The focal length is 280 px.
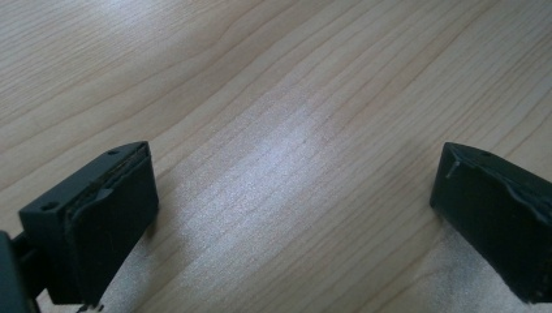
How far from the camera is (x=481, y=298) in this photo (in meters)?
0.087

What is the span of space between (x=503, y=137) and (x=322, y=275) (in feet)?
0.292

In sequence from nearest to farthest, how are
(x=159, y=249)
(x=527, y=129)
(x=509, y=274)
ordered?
1. (x=509, y=274)
2. (x=159, y=249)
3. (x=527, y=129)

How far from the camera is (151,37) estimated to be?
12.4 cm

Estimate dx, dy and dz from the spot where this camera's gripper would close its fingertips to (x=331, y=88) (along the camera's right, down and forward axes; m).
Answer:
(0.013, -0.030, 0.004)

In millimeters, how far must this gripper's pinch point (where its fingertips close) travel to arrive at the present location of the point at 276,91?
30

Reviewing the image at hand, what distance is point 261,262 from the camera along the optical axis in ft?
0.295

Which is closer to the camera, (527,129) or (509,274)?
(509,274)

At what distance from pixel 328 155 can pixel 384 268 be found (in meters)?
0.042

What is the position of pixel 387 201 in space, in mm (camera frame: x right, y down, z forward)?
(39, 16, 98)

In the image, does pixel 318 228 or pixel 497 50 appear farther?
pixel 497 50

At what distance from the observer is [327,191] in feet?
0.326

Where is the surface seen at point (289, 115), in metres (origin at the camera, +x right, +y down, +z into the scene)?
(0.005, -0.016, 0.111)

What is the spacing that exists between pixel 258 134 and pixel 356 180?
0.129 ft

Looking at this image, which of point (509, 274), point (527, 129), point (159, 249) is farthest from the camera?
point (527, 129)

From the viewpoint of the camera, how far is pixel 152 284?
87 mm

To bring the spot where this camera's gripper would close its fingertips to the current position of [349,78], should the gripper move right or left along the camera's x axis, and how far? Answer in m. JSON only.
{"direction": "right", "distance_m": 0.021}

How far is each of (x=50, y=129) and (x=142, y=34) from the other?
0.179ft

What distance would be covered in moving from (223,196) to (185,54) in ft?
0.215

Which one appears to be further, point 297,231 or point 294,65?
point 294,65

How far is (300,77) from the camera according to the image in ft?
0.386

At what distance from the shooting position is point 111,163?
0.066 metres

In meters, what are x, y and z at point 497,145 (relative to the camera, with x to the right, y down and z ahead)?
(0.085, -0.004, 0.108)

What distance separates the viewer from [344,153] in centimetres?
10.5

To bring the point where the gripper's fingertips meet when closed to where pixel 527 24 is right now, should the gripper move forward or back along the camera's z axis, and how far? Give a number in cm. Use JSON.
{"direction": "forward", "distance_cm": 2.1}

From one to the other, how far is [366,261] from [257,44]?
97mm

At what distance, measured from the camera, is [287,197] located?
0.322 ft
